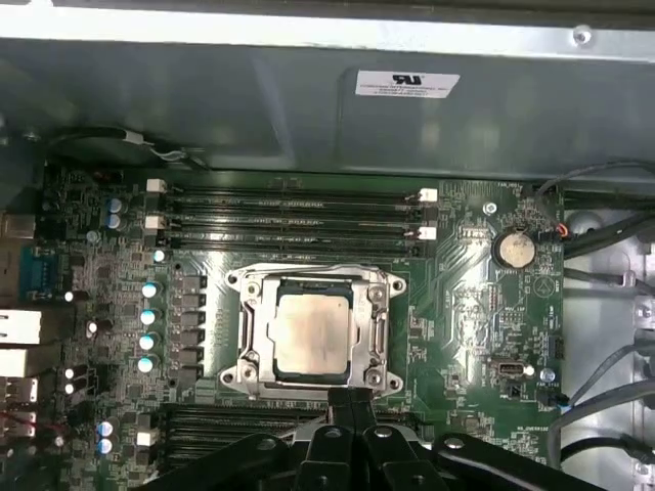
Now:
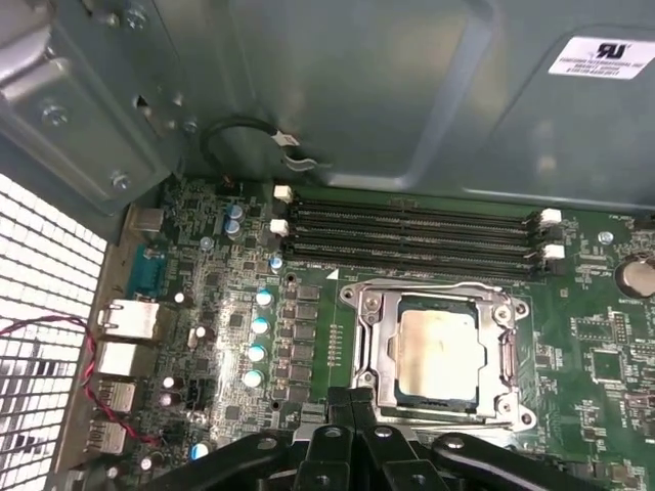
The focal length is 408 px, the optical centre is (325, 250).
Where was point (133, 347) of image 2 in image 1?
[24, 352]
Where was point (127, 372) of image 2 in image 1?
[22, 375]
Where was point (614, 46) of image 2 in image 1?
[408, 76]
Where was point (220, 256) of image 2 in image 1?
[109, 248]
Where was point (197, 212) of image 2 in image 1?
[80, 204]
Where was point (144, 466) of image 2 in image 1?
[59, 443]
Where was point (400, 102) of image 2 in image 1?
[229, 113]
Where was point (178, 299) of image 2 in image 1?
[68, 298]
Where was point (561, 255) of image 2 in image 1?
[433, 236]
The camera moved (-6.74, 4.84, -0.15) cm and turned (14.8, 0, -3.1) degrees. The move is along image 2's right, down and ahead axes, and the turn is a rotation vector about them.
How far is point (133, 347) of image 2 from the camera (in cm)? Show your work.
In image 1: (24, 352)
Lens distortion: small
Corrected for the turn = (24, 352) rotated by (-14.8, 0, 3.1) degrees = (-15, 455)
Parallax in x = -15 − 133 = -148 px
Pixels from centre = -15 − 325 = -340 px
Depth = (focal length × move right − pixels from centre × move ahead) ÷ parallax = (408 × (-6.74) − (-340) × (-0.15)) ÷ (-148) = (-2749.92 − 51) ÷ (-148) = -2800.92 ÷ (-148) = 18.9 cm
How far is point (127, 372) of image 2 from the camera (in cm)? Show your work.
In image 1: (22, 375)
Lens distortion: small
Corrected for the turn = (22, 375) rotated by (-14.8, 0, 3.1) degrees = (-24, 483)
Parallax in x = -24 − 127 = -151 px
Pixels from centre = -24 − 325 = -349 px
Depth = (focal length × move right − pixels from centre × move ahead) ÷ parallax = (408 × (-6.74) − (-349) × (-0.15)) ÷ (-151) = (-2749.92 − 52.35) ÷ (-151) = -2802.27 ÷ (-151) = 18.6 cm
